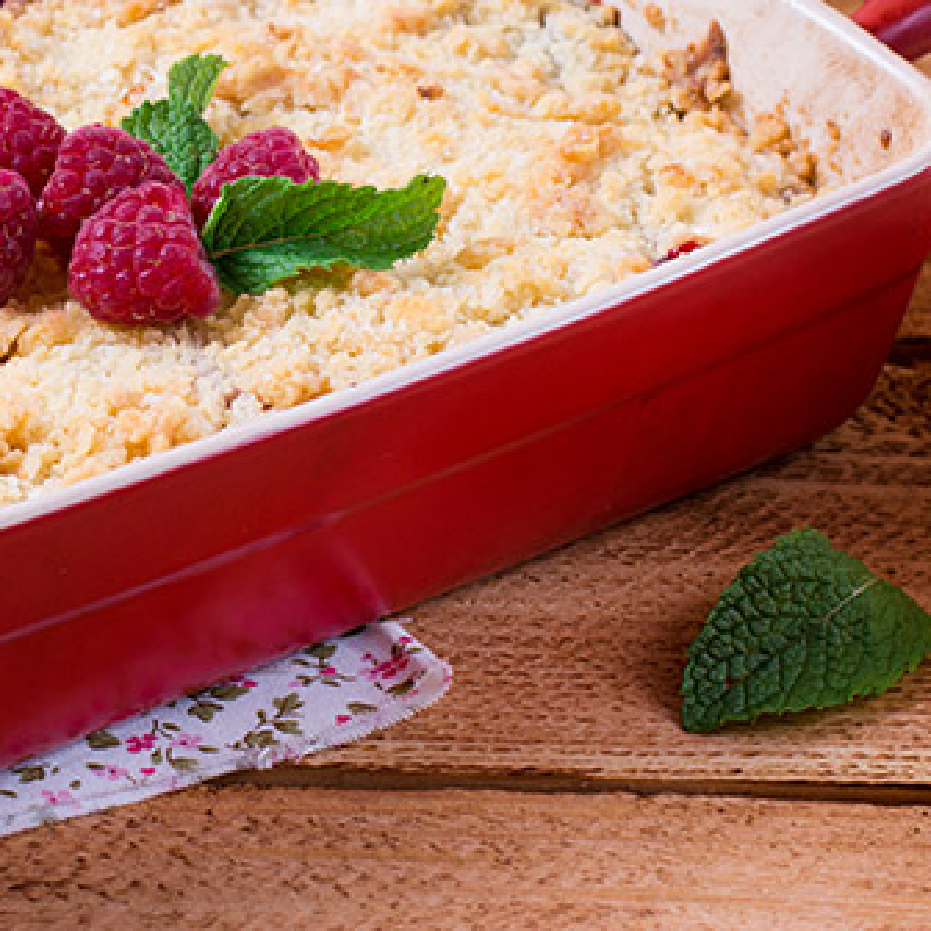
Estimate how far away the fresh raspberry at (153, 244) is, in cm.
79.4
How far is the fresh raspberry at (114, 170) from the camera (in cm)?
80.7
